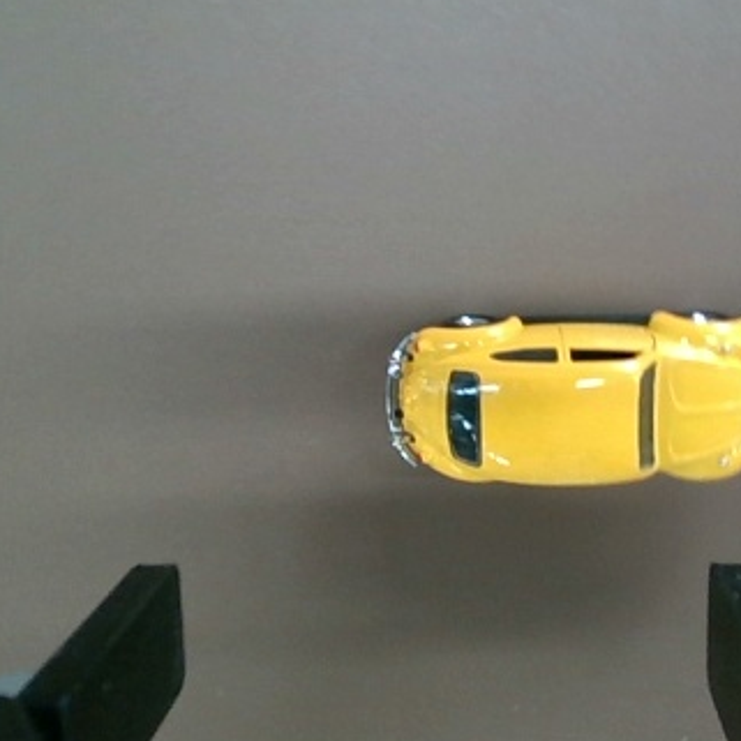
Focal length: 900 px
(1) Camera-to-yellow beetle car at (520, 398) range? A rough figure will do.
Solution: 24 centimetres.
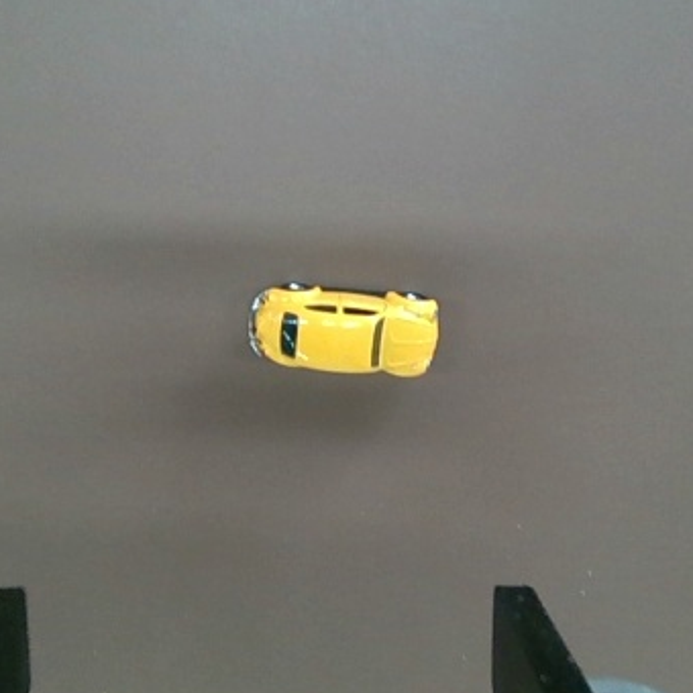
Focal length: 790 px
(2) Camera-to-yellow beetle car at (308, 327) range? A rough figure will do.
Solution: 44 centimetres.
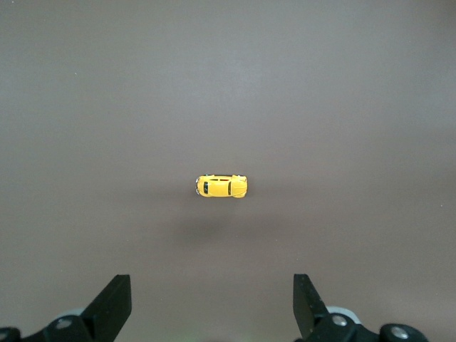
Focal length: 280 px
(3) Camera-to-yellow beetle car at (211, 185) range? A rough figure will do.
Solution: 57 centimetres.
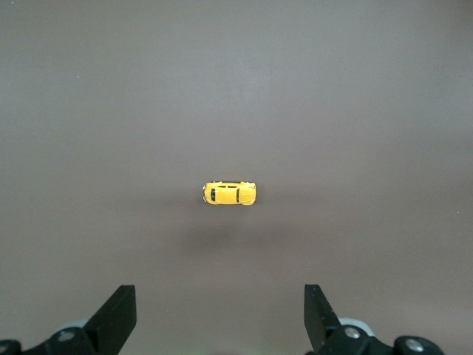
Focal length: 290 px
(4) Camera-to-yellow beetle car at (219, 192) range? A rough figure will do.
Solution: 57 centimetres.
